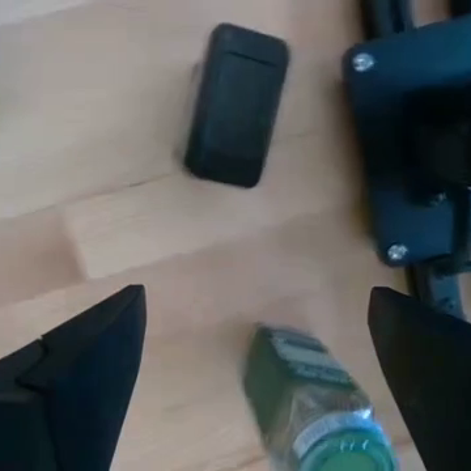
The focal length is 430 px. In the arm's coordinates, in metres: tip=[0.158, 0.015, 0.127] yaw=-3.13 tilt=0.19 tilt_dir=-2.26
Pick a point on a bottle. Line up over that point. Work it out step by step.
Bottle: pixel (323, 436)
Going straight down, the gripper lands at: (210, 214)
Error right in the image ~ 0.036 m
Error up in the image ~ -0.074 m
Image right, in the arm's axes = (cos(yaw), sin(yaw)) = (cos(-3.13), sin(-3.13)) = (-1.000, -0.012)
Image up, in the arm's axes = (-sin(yaw), cos(yaw)) = (0.012, -1.000)
Move = error right * image right + error up * image up = 0.036 * (-1.000, -0.012) + (-0.074) * (0.012, -1.000) = (-0.037, 0.074) m
Target = tip + move = (0.158, 0.015) + (-0.037, 0.074) = (0.121, 0.089) m
Length of the move = sqrt((-0.037)**2 + 0.074**2) = 0.083 m
Lined up to begin with (within 0.02 m)? 0.083 >= 0.02, so no
